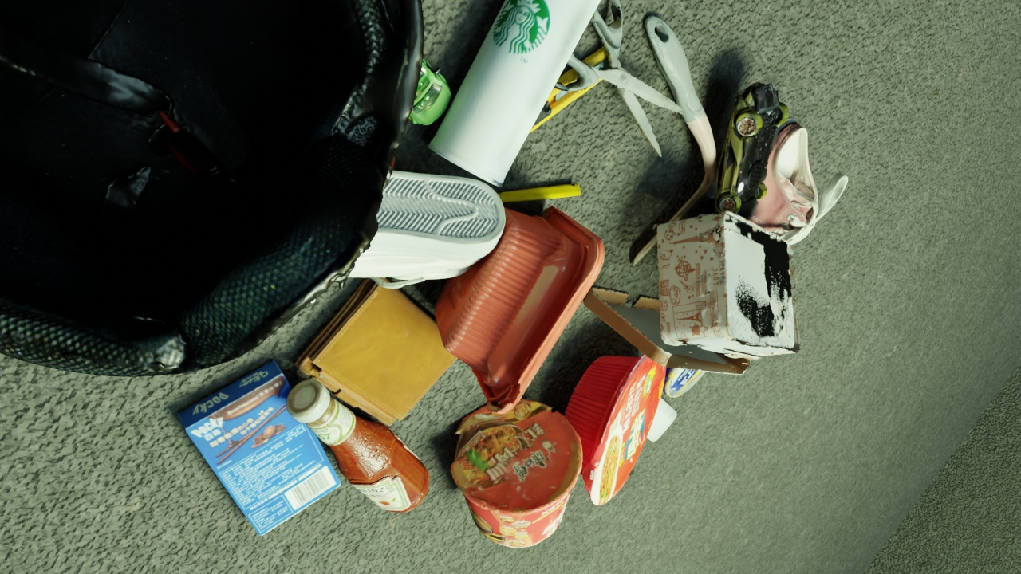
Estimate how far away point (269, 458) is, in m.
0.620
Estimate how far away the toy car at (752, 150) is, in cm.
76.7
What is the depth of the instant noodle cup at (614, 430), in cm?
85.5
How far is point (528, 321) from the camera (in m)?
0.588
